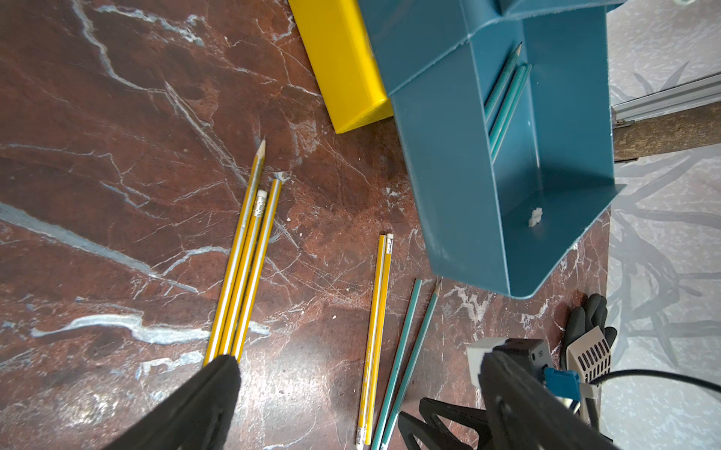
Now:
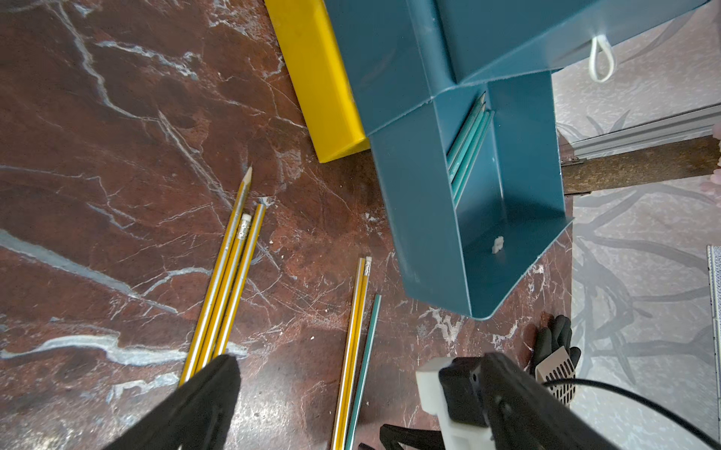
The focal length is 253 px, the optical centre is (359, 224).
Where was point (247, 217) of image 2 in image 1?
[262, 194]
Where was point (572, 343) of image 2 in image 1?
[607, 323]
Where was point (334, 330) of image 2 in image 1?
[356, 310]
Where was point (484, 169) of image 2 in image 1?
[519, 134]
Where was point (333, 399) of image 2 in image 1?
[357, 377]
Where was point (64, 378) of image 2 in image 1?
[94, 356]
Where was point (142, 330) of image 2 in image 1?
[165, 309]
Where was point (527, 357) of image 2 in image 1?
[557, 337]
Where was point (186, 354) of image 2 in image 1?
[209, 334]
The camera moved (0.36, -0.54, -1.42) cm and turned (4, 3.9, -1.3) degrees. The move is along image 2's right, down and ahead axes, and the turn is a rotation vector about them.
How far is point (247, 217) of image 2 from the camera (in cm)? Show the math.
Match in image 1: (262, 194)
Lens distortion: small
With the camera's turn undone = (262, 194) rotated by (-4, -3.9, 1.3) degrees = (243, 209)
Parallax in y = 209 - 217 = -8 px, too small to triangulate
Depth ≈ 20.3 cm
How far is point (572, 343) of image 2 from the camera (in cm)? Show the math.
Match in image 1: (607, 323)
Lens distortion: small
With the camera's turn undone = (607, 323) rotated by (-4, -3.9, 1.3) degrees = (580, 342)
Parallax in x = 580 - 572 = 8 px, too small to triangulate
Depth ≈ 64.4 cm
